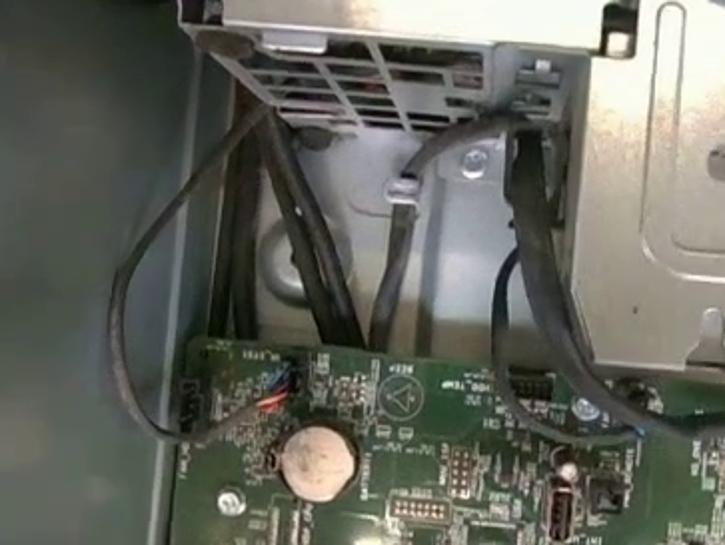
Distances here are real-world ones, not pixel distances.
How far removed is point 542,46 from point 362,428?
0.396 ft

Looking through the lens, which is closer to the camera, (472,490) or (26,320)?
(26,320)

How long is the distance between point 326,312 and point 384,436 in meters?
0.039

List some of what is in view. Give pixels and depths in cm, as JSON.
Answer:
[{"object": "grey metal drive cage", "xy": [724, 88], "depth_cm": 12.8}, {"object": "green board", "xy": [724, 496], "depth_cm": 20.3}, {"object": "round coin battery", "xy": [316, 460], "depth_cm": 21.4}]

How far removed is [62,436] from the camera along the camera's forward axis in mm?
170

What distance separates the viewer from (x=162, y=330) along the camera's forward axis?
8.47 inches

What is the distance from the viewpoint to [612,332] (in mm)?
130

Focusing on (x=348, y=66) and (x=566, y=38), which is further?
(x=348, y=66)

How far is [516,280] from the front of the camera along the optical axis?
22.6cm

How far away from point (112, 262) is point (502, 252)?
10.5 cm

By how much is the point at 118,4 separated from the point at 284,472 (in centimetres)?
12.1

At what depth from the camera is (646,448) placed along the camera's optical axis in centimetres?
20.7

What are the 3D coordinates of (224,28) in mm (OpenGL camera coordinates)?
(-24, 44, -146)

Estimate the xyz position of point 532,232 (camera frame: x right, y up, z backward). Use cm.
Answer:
(3.1, 0.7, -14.4)

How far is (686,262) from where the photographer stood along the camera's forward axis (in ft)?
0.420

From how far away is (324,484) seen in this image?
8.41 inches

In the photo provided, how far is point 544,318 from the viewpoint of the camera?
0.476 ft

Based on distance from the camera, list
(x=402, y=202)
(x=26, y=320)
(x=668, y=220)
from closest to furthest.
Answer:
(x=668, y=220) → (x=26, y=320) → (x=402, y=202)
